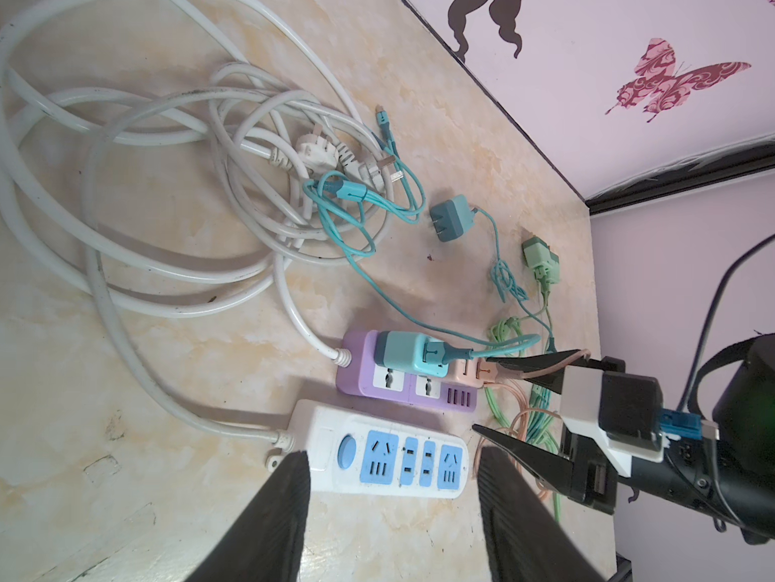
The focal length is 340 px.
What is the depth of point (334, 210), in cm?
22.8
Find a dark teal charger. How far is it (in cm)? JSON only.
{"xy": [449, 220], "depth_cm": 38.2}
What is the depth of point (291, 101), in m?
0.26
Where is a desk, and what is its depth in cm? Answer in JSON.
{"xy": [60, 408], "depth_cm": 16.9}
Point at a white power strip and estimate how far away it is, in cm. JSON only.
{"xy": [316, 424], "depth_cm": 22.9}
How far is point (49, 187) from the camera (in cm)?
17.5
